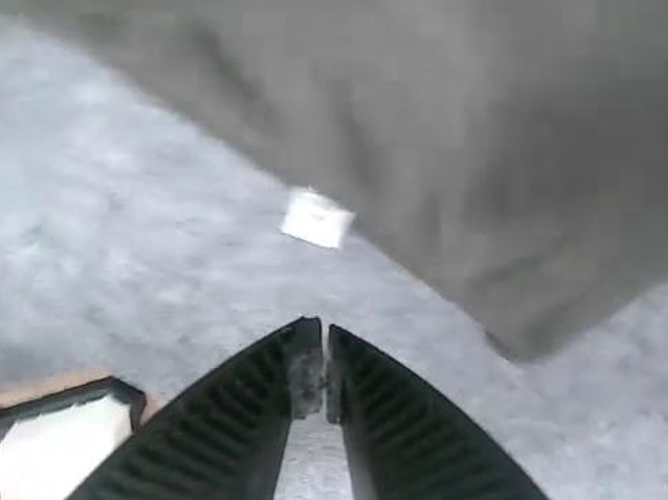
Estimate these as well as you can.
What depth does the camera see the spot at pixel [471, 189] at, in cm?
17.7

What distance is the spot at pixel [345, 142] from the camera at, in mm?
175

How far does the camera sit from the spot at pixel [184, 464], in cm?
9.1

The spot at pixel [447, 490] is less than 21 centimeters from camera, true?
yes

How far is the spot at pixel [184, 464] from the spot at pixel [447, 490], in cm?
3.7

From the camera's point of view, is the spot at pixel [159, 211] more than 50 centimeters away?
no

